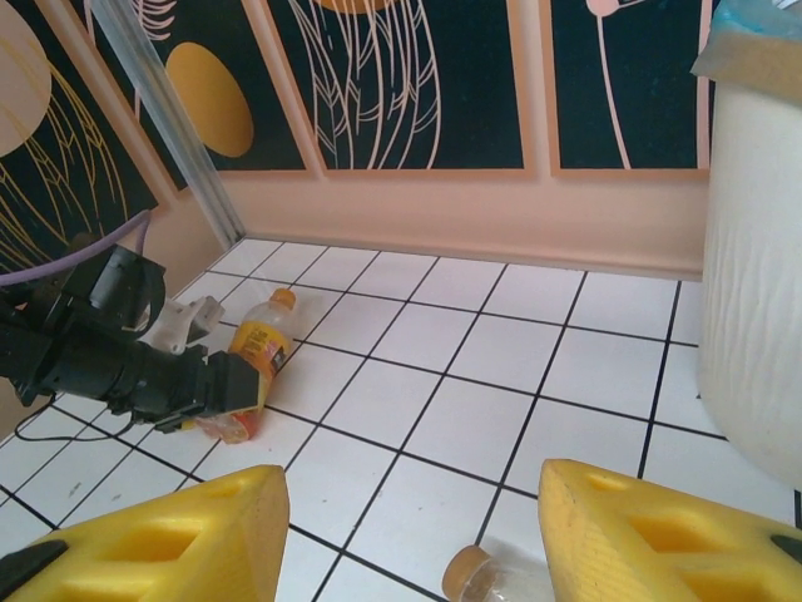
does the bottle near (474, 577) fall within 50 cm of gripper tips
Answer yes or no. yes
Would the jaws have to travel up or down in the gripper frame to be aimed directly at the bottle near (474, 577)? down
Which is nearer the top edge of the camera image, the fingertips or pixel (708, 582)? the fingertips
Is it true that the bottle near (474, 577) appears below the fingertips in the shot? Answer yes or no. yes
